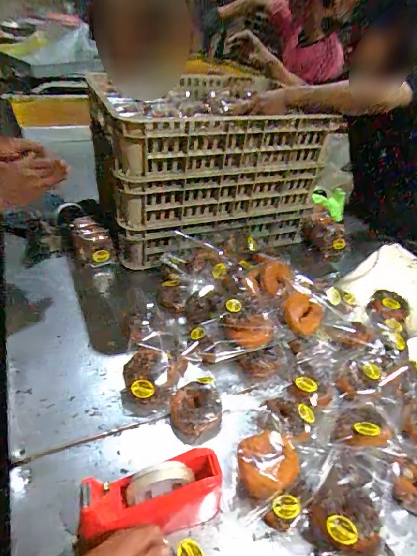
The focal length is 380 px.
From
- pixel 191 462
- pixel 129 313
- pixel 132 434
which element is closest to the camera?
pixel 191 462

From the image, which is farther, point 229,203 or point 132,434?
point 229,203

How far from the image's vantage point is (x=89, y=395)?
0.724m

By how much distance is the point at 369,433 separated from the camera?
2.135ft

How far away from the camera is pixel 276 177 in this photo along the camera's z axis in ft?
3.469

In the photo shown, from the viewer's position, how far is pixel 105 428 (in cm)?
68.5

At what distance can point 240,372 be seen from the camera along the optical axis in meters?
0.790

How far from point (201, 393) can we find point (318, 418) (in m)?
0.226

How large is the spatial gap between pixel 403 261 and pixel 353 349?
1.835 feet

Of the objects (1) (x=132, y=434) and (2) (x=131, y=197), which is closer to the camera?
(1) (x=132, y=434)

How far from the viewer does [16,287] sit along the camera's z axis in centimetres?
98.9

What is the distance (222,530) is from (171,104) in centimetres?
112.8

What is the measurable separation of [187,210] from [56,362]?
0.491 meters

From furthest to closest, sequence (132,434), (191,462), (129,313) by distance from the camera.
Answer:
(129,313) > (132,434) > (191,462)

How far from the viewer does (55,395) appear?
0.724m

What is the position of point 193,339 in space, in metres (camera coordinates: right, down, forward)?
(-0.032, 0.134, 0.815)

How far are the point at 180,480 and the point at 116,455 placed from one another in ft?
0.571

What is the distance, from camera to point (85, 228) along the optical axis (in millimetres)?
1041

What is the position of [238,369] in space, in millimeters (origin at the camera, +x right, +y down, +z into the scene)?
(63, 192, 790)

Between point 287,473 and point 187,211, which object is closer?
point 287,473

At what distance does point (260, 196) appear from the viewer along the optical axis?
1061 mm

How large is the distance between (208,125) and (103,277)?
1.609 feet

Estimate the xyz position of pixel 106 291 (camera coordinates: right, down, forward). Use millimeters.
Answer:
(-265, 36, 977)
